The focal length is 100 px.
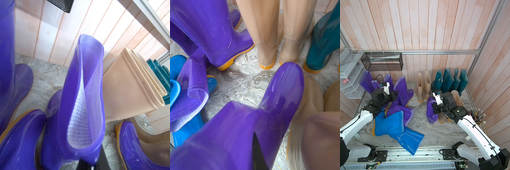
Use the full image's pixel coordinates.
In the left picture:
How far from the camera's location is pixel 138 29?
17.79 inches

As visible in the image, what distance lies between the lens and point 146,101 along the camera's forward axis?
7.83 inches

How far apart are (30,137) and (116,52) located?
528 millimetres

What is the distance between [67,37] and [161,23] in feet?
1.38

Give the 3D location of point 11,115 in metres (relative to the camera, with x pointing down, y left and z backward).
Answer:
(0.078, 0.195, -0.272)

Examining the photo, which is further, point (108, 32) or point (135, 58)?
point (108, 32)

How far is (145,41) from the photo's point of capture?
0.52 metres

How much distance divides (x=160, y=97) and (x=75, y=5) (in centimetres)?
37.8

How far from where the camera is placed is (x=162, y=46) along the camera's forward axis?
57.3 cm

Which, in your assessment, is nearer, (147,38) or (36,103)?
(36,103)

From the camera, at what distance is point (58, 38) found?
16.45 inches

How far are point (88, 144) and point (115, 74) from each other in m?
0.22

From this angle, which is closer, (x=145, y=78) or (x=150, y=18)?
(x=145, y=78)

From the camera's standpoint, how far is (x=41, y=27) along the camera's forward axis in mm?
376

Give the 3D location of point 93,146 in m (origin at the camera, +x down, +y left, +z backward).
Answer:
(0.044, -0.007, -0.071)

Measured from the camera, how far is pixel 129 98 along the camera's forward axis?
0.753ft

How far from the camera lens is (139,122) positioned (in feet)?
1.81
